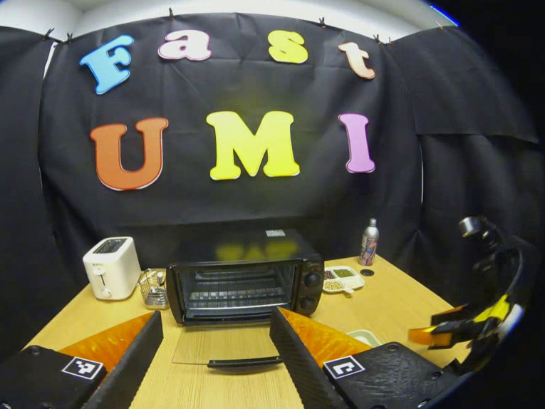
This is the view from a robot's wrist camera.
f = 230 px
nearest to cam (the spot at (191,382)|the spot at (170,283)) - the spot at (191,382)
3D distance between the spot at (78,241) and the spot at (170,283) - 60.8 cm
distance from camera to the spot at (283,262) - 44.6 cm
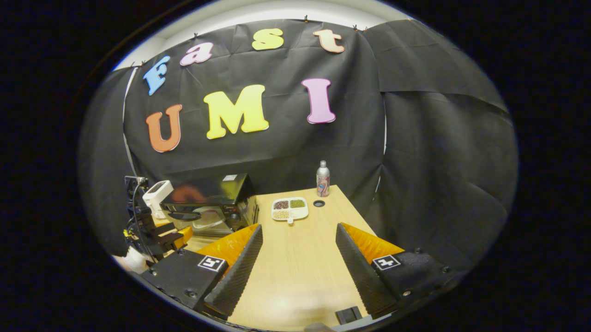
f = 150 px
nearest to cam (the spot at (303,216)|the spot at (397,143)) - the spot at (303,216)
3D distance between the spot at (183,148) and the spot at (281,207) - 65.6 cm
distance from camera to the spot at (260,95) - 66.4 cm
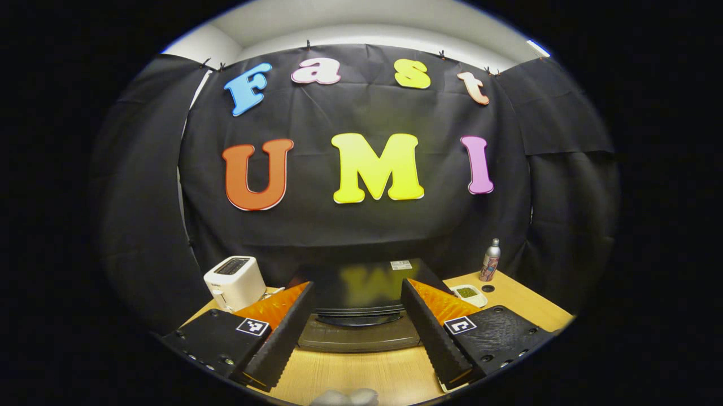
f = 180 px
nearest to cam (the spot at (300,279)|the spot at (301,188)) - the spot at (300,279)
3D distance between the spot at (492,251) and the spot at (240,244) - 92.7 cm
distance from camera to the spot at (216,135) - 55.3 cm
